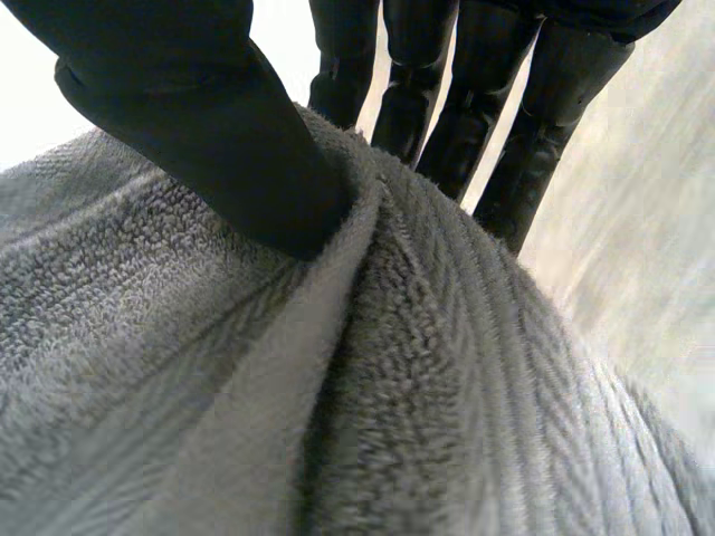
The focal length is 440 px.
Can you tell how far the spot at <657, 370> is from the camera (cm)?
approximately 52.1 cm
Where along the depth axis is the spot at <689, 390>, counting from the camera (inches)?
approximately 19.7 in
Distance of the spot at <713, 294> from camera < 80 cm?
yes
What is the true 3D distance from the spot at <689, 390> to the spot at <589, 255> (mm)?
approximately 190 mm
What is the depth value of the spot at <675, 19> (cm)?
approximately 52.4 cm
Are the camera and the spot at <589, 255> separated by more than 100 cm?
no
